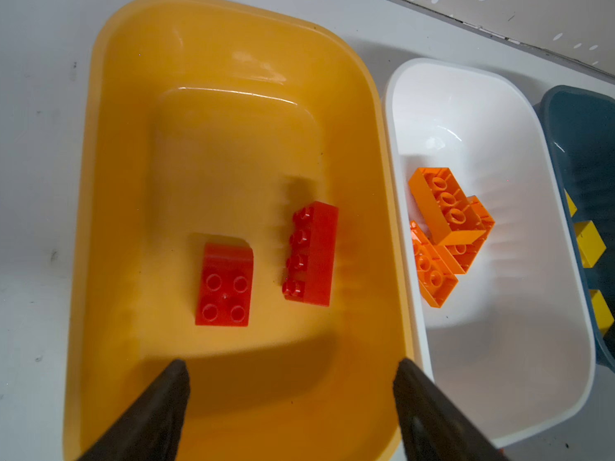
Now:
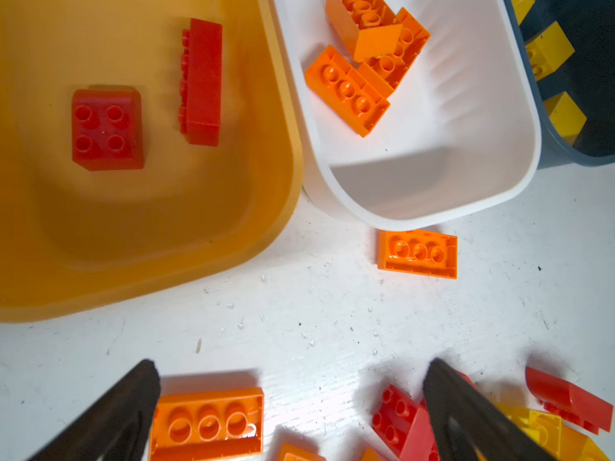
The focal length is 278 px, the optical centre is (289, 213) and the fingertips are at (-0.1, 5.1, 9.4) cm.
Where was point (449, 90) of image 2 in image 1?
[504, 268]
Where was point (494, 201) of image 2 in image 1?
[560, 419]
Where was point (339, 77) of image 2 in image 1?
[418, 250]
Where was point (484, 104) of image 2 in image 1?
[538, 290]
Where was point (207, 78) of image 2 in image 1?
[325, 262]
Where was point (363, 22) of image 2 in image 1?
[450, 217]
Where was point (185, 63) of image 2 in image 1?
[305, 238]
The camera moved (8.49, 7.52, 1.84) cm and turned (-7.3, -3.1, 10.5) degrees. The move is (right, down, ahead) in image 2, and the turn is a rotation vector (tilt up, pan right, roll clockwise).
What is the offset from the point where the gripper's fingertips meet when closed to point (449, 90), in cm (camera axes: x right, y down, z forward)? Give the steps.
Match in image 1: (504, 268)
Lens distortion: small, but non-square pixels can throw off triangulation
Estimated depth ≈ 23.1 cm
Right of the camera ≈ 13.3 cm
Down from the camera ≈ -9.5 cm
Offset = (right, down, depth) - fingertips = (13.3, -9.5, 23.1) - (-0.1, 5.1, 9.4) = (13.4, -14.6, 13.7) cm
Between the fingers? no
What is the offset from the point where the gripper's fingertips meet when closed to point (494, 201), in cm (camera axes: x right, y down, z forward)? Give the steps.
Match in image 1: (560, 419)
Lens distortion: small, but non-square pixels can throw off triangulation
Estimated depth ≈ 16.7 cm
Right of the camera = (x - centre x) * depth / focal length = (494 - 289) * 16.7 / 278 = 12.3 cm
Down from the camera = (y - centre y) * depth / focal length = (201 - 213) * 16.7 / 278 = -0.7 cm
Offset = (right, down, depth) - fingertips = (12.3, -0.7, 16.7) - (-0.1, 5.1, 9.4) = (12.4, -5.8, 7.3) cm
Between the fingers? no
